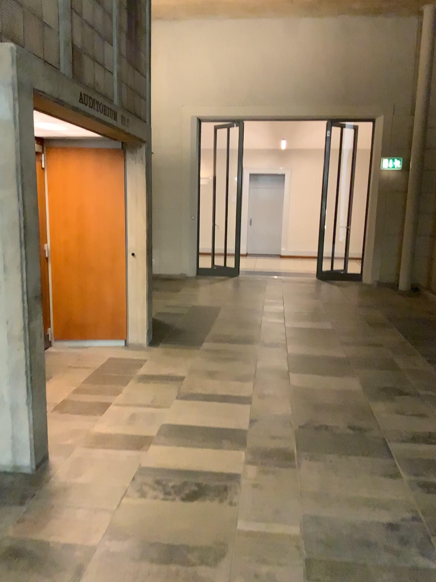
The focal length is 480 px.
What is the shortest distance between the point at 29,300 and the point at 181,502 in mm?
1334

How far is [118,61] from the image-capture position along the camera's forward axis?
183 inches

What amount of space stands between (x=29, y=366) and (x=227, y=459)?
1.27 meters

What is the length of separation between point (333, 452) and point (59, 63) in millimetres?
3203

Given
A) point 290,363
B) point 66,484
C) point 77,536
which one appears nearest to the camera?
point 77,536

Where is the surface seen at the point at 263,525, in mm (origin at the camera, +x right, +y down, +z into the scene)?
(222, 1152, 2318)

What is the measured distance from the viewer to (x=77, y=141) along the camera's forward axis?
443 centimetres

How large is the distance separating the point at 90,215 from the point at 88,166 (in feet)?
1.61

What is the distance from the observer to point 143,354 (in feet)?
15.9

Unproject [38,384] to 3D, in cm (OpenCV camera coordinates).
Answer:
(-101, 56, 273)

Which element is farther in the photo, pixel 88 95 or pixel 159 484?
pixel 88 95

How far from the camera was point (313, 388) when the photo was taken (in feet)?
13.3

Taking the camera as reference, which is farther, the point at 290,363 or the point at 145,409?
the point at 290,363

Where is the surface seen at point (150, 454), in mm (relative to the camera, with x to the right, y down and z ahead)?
(-410, 1036, 2949)

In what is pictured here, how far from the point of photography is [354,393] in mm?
3963

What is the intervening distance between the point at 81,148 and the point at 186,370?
2.33m

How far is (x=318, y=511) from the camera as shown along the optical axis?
2436 mm

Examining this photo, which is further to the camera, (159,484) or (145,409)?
(145,409)

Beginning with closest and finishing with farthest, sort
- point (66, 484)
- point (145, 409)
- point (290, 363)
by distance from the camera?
1. point (66, 484)
2. point (145, 409)
3. point (290, 363)

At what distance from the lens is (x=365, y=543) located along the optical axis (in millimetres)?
2211

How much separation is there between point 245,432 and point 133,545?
4.10ft

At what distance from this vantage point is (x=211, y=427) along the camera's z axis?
332cm

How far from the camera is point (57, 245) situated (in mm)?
4906
